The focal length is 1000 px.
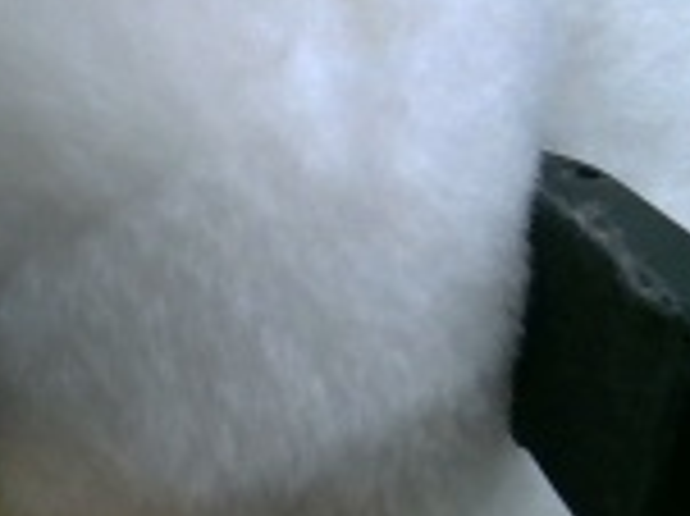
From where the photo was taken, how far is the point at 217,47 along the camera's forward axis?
8.6 cm

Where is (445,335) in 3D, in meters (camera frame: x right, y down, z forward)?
(0.008, 0.006, 0.087)

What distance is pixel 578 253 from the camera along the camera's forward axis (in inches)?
3.33

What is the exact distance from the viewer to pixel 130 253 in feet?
0.26

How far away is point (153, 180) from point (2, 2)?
2.2 centimetres

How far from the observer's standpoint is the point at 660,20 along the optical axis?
0.11 meters

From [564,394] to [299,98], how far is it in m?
0.03

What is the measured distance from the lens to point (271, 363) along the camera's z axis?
82mm

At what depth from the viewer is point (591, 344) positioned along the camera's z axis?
83 mm

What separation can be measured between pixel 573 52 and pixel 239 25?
0.03 metres

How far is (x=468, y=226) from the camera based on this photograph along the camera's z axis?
0.09 m

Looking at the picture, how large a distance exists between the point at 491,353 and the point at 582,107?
0.083 ft

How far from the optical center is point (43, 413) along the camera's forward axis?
0.08m

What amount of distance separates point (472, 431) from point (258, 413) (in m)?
0.02

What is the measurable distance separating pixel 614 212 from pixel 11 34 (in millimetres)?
54

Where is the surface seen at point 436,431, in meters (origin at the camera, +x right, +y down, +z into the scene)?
(0.007, 0.015, 0.090)

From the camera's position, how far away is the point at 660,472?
7.7 centimetres

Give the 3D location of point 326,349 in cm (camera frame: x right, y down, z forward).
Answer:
(-0.2, 0.7, 8.3)

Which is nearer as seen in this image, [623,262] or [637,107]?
[623,262]
